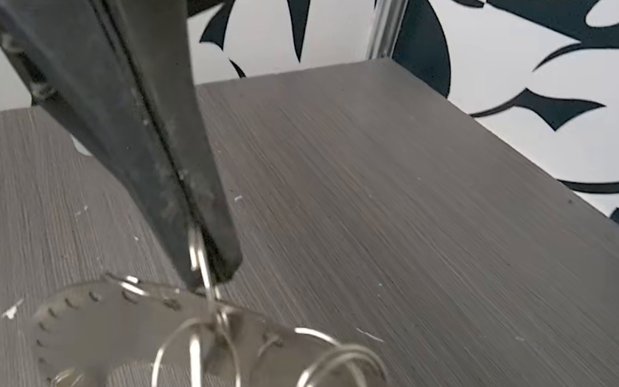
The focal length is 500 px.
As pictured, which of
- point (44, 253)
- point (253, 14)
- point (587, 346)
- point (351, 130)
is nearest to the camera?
point (44, 253)

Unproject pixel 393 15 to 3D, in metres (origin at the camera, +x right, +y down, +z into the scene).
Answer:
(0.127, -0.276, 0.869)

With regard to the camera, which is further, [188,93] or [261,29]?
[261,29]

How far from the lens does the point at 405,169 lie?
2.038ft

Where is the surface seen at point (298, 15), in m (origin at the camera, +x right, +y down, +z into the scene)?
(-0.025, -0.267, 0.807)

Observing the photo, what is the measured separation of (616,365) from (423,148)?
0.963ft

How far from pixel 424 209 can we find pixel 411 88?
0.280 meters

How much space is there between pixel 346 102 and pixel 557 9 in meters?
0.258

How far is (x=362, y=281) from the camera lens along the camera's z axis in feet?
1.533

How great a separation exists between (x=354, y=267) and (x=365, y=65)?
440mm

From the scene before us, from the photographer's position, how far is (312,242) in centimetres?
49.1

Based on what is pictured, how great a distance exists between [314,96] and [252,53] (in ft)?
0.486

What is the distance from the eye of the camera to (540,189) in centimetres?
63.9

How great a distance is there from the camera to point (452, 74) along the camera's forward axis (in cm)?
80.9

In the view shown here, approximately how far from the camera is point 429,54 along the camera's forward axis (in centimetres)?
84.0

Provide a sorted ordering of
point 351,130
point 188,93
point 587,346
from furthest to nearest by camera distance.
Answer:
1. point 351,130
2. point 587,346
3. point 188,93

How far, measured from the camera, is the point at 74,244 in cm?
42.7

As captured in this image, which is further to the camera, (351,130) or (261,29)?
(261,29)

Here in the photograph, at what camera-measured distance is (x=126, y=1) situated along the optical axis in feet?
0.278

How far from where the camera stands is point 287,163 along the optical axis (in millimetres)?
588

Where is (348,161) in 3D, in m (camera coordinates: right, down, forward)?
(0.040, -0.036, 0.615)

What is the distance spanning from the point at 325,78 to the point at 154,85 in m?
0.708
